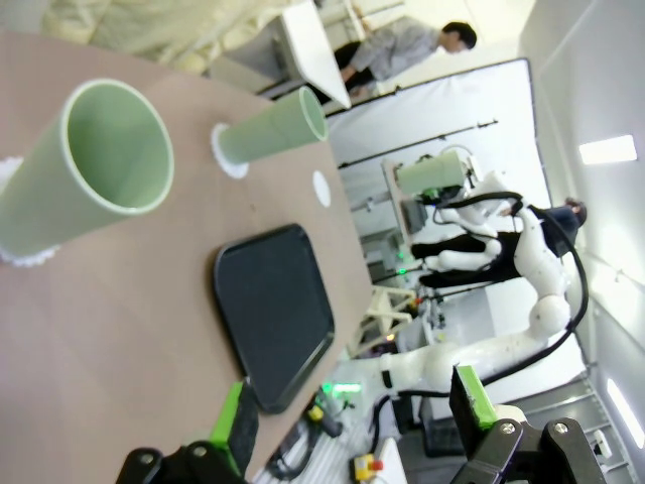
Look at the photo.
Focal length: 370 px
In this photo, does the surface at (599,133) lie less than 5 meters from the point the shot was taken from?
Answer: Yes
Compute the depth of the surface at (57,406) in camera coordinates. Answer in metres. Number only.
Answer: 0.23
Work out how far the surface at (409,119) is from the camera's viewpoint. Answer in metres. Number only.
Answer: 2.64
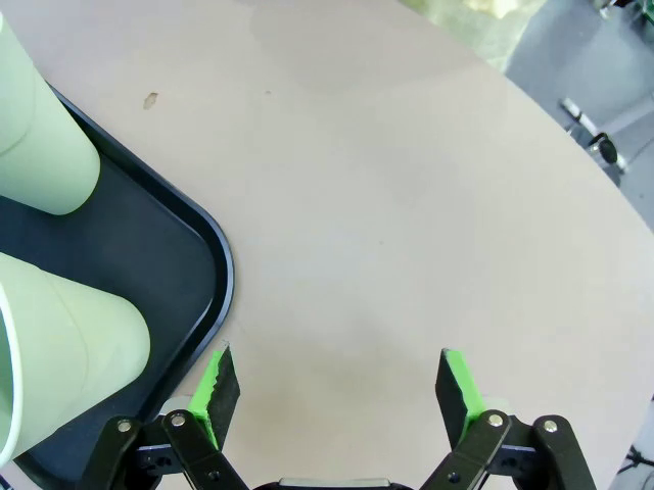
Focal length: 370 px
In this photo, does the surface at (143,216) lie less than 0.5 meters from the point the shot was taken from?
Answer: Yes
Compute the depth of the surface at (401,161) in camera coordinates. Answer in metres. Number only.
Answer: 0.28
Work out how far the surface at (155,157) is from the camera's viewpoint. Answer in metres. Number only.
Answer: 0.25
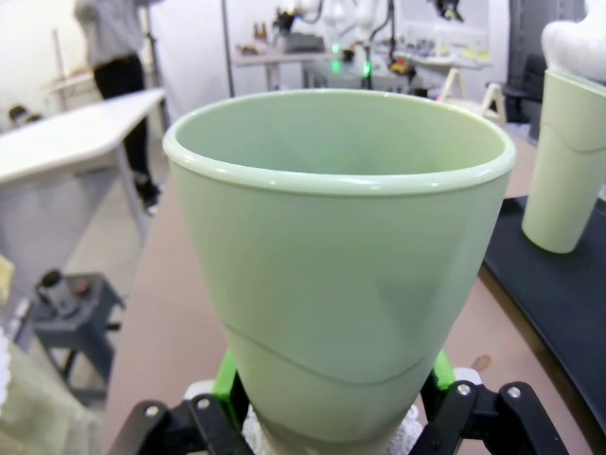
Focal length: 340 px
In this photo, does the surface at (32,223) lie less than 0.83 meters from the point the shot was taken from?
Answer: No
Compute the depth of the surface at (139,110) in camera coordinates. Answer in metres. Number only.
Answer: 0.84
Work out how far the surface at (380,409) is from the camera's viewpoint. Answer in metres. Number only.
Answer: 0.09
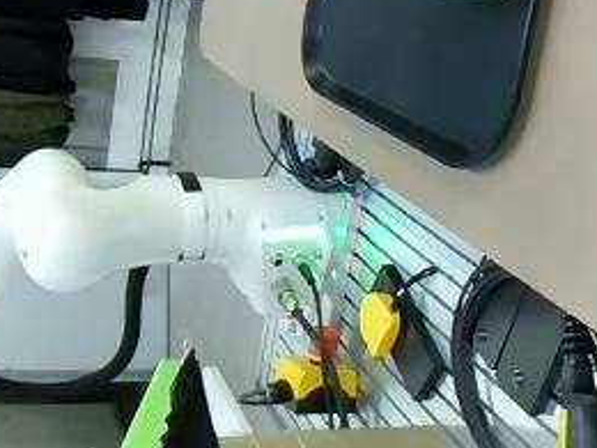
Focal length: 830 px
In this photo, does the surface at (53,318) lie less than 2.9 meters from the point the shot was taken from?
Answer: No
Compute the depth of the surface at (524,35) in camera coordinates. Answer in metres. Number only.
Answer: 0.47
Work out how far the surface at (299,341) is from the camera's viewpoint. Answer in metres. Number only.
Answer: 1.05
